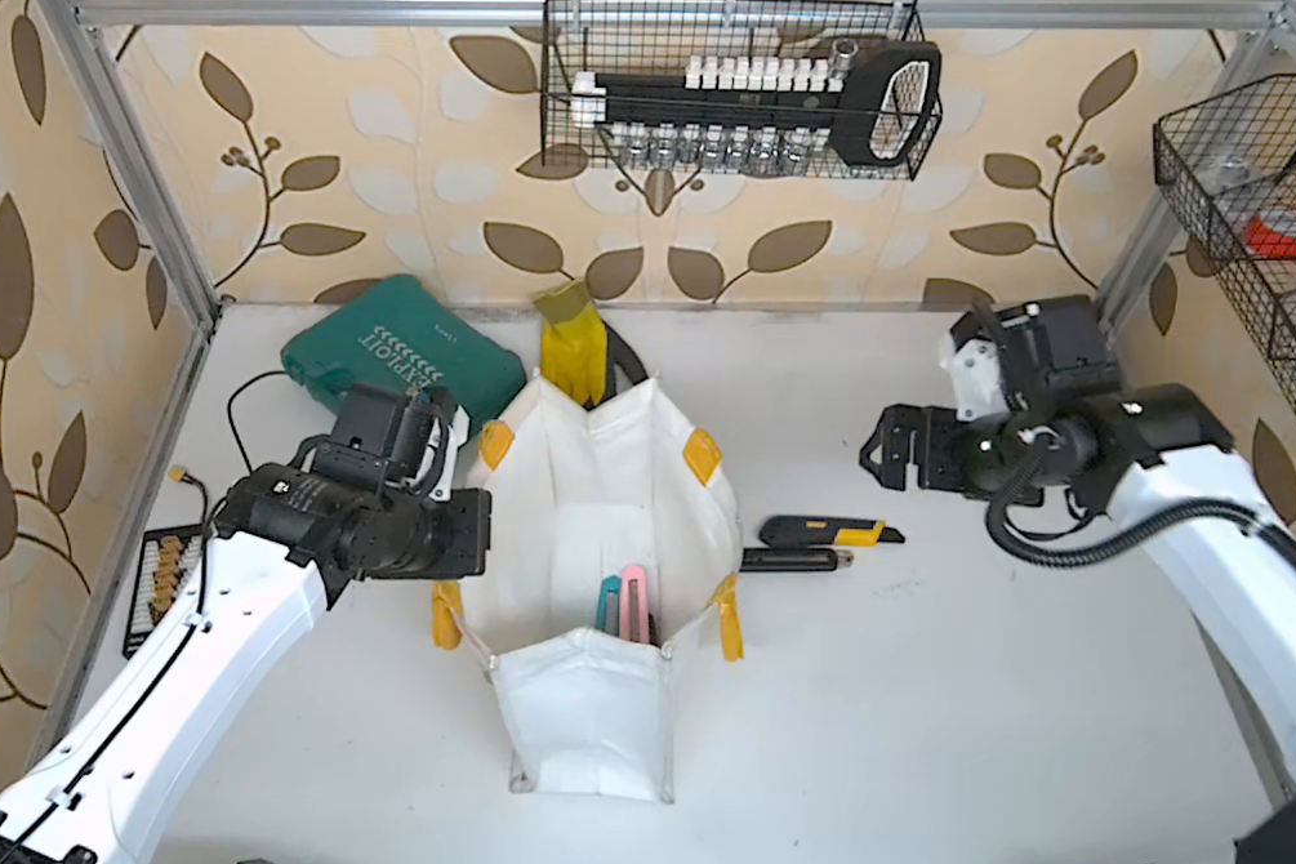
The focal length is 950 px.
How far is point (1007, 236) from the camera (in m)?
1.173
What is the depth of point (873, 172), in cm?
90.5
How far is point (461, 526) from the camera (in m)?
0.705
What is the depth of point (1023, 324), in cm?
64.3
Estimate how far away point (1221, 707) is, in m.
0.901
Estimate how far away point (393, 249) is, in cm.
119.4
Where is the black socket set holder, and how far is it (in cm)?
(771, 111), 86.0 cm
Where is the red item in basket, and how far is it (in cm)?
(1260, 239), 82.1 cm
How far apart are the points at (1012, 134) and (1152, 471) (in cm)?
64.7
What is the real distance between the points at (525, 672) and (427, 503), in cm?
14.7
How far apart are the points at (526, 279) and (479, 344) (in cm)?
13.4
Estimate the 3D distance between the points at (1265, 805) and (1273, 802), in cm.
0.9
